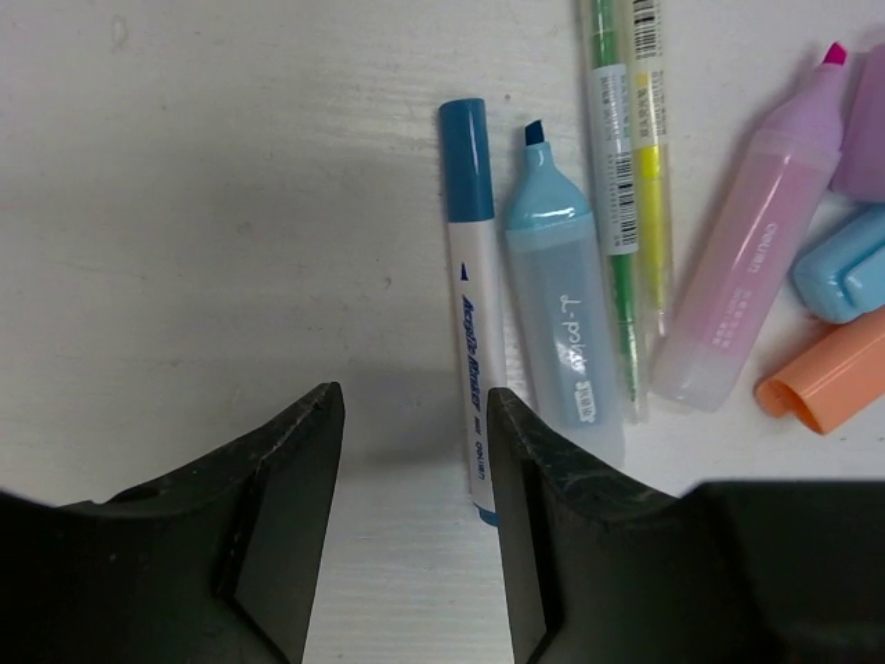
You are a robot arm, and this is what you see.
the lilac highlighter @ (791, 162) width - 2 cm.
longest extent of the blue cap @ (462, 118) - 3 cm.
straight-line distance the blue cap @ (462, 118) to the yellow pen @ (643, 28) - 5 cm.
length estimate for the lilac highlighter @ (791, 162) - 10 cm.
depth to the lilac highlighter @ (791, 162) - 14 cm.
